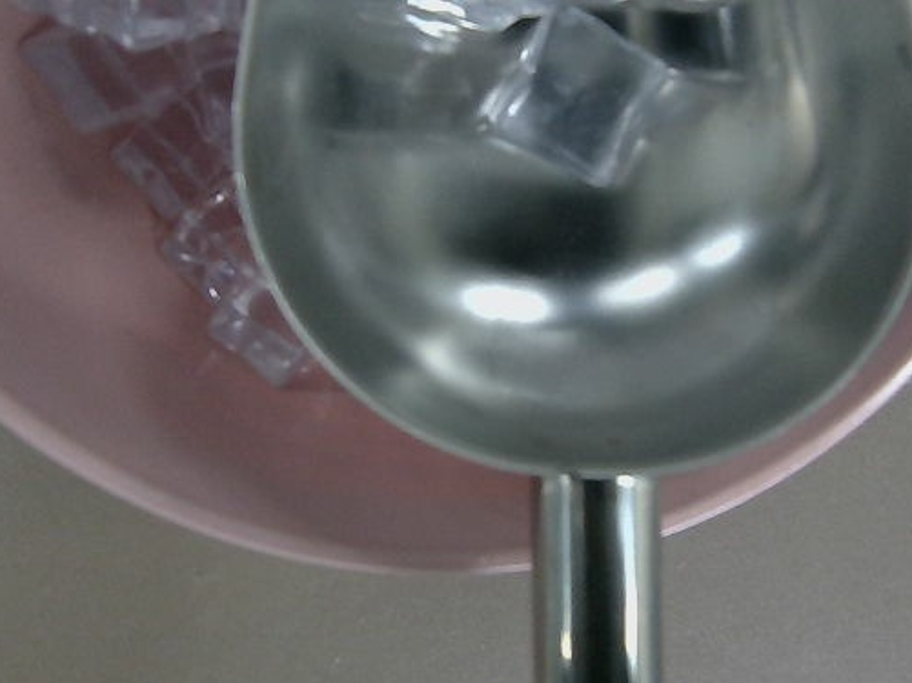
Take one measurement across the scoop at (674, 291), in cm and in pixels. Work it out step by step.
True span: about 8.7 cm
Endpoints: (275, 291), (903, 291)
Span in pixels = 903 - 275 = 628 px
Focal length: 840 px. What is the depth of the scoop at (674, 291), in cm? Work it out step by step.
Depth = focal length * true span / span in pixels = 840 * 8.7 / 628 = 11.6 cm
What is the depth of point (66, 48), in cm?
14.9
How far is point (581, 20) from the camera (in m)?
0.13
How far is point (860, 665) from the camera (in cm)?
27.0
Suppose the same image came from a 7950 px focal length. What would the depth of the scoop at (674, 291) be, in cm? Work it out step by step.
Depth = focal length * true span / span in pixels = 7950 * 8.7 / 628 = 110.1 cm
